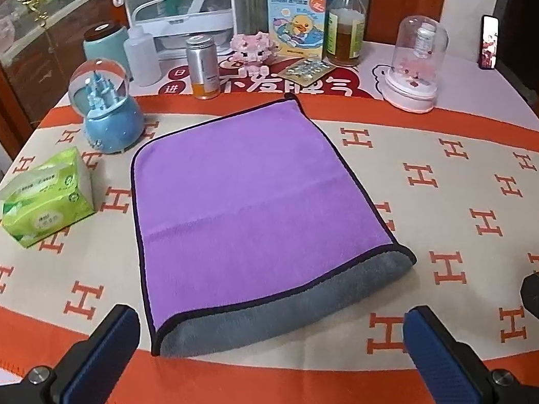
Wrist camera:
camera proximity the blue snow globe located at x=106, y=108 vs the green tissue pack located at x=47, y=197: green tissue pack
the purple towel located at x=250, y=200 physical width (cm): 29
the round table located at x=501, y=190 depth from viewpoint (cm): 40
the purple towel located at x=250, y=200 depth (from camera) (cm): 39
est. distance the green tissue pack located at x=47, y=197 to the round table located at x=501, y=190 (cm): 66
